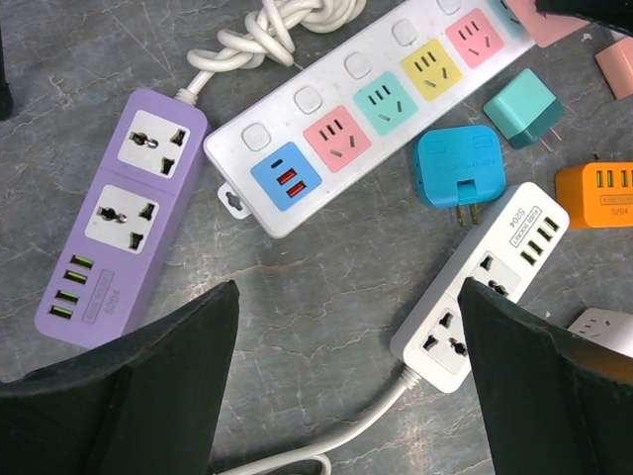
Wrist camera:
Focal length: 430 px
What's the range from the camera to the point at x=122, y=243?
10.5 inches

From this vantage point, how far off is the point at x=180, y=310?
4.5 inches

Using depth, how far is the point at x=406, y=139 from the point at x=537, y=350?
8.7 inches

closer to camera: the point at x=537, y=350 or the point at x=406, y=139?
the point at x=537, y=350

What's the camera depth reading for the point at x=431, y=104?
11.4 inches

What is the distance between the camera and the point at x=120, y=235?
10.5 inches

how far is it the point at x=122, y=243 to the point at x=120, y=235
0.2 inches

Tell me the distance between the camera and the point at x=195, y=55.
11.1 inches

